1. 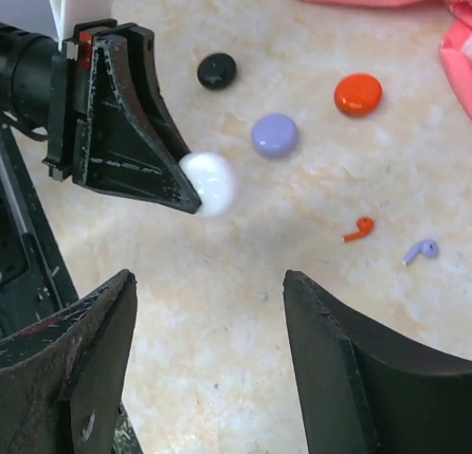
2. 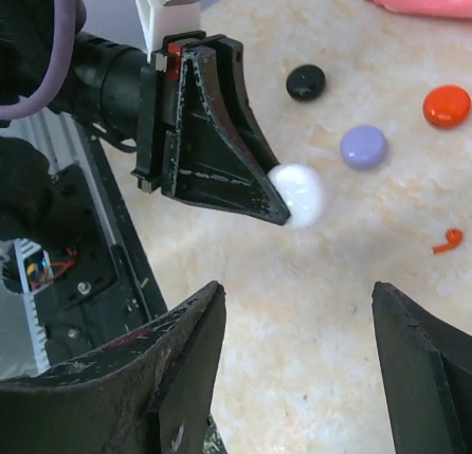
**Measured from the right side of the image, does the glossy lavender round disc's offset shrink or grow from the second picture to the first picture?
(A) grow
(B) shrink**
(A)

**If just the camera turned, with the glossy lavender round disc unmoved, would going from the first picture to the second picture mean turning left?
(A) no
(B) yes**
(B)

